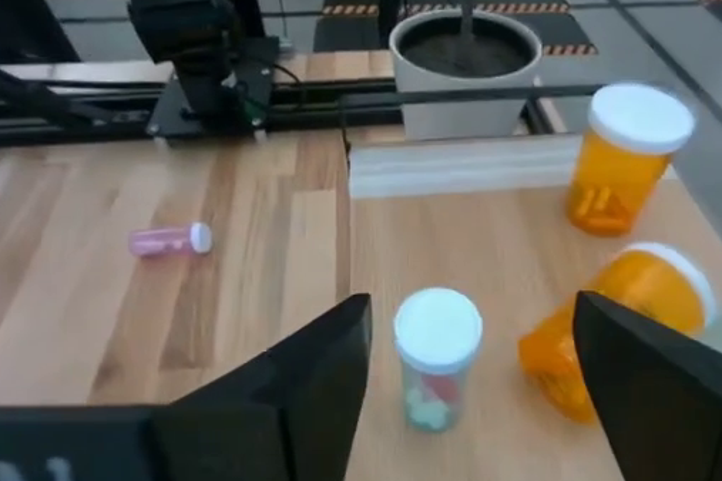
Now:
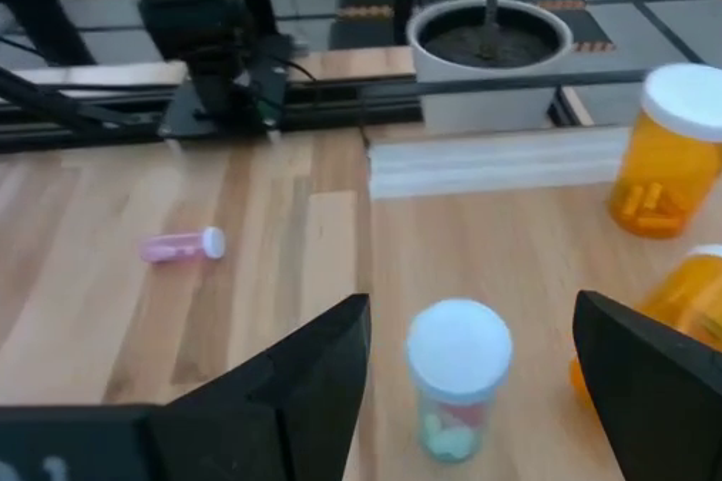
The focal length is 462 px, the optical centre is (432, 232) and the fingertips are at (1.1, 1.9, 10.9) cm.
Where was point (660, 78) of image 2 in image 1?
[603, 98]
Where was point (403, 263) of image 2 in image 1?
[380, 257]
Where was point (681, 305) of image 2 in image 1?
[615, 293]
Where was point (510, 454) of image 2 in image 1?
[476, 424]
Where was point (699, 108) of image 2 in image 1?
[636, 124]
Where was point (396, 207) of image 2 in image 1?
[374, 206]
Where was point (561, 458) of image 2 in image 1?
[516, 428]
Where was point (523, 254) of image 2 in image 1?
[487, 249]
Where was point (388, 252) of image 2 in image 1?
[366, 247]
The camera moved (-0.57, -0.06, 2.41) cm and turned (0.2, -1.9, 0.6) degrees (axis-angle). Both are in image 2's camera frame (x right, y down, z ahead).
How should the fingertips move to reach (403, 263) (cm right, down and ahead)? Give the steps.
In image 1: (380, 257)
Lens distortion: small
Corrected for the turn = (380, 257) rotated by (-0.2, 1.9, -0.6) degrees = (396, 259)
Shift in x = 396 - 403 = -7 px, too small to triangulate
Estimated depth ≈ 20.6 cm
Right of the camera = (x - centre x) * depth / focal length = (403 - 432) * 20.6 / 462 = -1.3 cm
Down from the camera = (y - centre y) * depth / focal length = (263 - 232) * 20.6 / 462 = 1.4 cm
From the fingertips = (right, down, depth) - fingertips = (-1.3, 1.4, 20.6) - (1.1, 1.9, 10.9) = (-2.4, -0.5, 9.7) cm
Between the fingers? no
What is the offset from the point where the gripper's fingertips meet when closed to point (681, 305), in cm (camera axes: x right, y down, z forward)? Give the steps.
In image 1: (615, 293)
Lens distortion: small
Corrected for the turn = (615, 293) rotated by (-0.2, 1.9, -0.6) degrees = (634, 293)
Shift in x = 634 - 681 = -47 px
Pixels from centre = 634 - 432 = 202 px
Depth = (focal length * move right - pixels from centre * move ahead) / shift = (462 * (-0.57) - 202 * 2.41) / (-47) = (-263.34 - 486.82) / (-47) = -750.16 / (-47) = 16.0 cm
Right of the camera = (x - centre x) * depth / focal length = (681 - 432) * 16.0 / 462 = 8.6 cm
Down from the camera = (y - centre y) * depth / focal length = (305 - 232) * 16.0 / 462 = 2.5 cm
From the fingertips = (right, down, depth) - fingertips = (8.6, 2.5, 16.0) - (1.1, 1.9, 10.9) = (7.5, 0.6, 5.1) cm
Between the fingers? no
